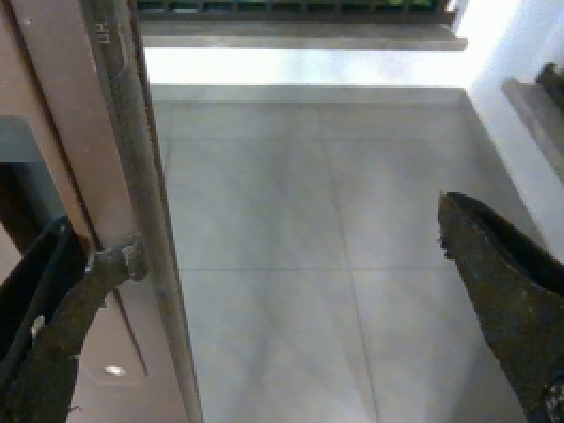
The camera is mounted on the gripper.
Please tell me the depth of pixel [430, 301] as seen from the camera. Approximately 1100mm.
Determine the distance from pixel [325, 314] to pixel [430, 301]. Approximately 257mm.
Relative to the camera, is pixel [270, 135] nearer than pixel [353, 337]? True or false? False.
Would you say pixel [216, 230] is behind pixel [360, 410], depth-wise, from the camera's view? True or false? True.
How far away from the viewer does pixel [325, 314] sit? Approximately 1057mm.
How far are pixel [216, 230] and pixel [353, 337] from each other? Approximately 424mm.
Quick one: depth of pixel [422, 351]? Approximately 1030mm.
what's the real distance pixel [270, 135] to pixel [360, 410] Approximately 793mm.
